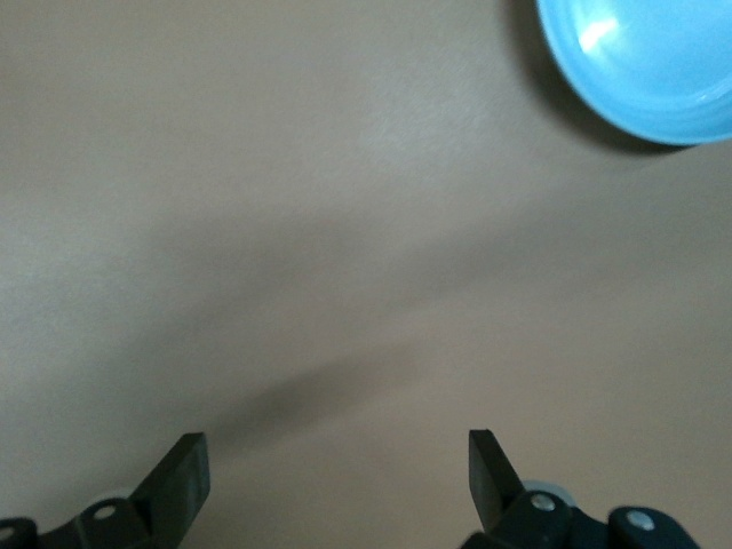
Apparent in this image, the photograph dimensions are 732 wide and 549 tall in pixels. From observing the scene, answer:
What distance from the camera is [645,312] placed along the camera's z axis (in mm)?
299

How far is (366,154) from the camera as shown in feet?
0.866

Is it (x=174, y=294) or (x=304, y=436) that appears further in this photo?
(x=304, y=436)

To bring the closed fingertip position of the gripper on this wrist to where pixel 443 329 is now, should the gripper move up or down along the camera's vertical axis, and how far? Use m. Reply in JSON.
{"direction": "up", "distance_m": 0.025}

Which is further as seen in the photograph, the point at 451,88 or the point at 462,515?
the point at 462,515

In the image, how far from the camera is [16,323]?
265mm

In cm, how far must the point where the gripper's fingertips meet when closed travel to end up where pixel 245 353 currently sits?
13.6

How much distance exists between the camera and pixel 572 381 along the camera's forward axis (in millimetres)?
304

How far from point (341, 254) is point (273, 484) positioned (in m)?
0.165

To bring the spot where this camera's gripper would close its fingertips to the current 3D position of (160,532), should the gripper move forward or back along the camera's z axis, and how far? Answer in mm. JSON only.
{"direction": "back", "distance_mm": 50}

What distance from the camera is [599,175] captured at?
0.278m

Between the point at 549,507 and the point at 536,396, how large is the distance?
21.8 cm

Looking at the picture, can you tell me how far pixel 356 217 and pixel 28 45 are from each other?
0.201 meters

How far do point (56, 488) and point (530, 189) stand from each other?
1.189ft

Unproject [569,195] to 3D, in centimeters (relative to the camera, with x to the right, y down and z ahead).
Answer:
(12.7, -5.1, 27.9)

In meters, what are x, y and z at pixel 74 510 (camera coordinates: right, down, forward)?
(-0.195, 0.156, 0.292)

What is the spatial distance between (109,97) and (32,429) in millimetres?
212

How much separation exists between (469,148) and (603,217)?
0.328 feet

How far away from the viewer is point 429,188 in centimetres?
27.1

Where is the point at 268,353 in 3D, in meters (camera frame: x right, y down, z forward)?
(-0.064, 0.050, 0.282)

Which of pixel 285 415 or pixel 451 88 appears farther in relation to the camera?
pixel 285 415

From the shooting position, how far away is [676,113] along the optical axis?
0.874ft

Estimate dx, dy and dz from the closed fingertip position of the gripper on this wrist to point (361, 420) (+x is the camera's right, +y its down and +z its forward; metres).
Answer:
(0.006, 0.037, 0.133)

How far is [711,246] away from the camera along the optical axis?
294 millimetres

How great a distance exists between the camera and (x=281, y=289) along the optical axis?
275mm
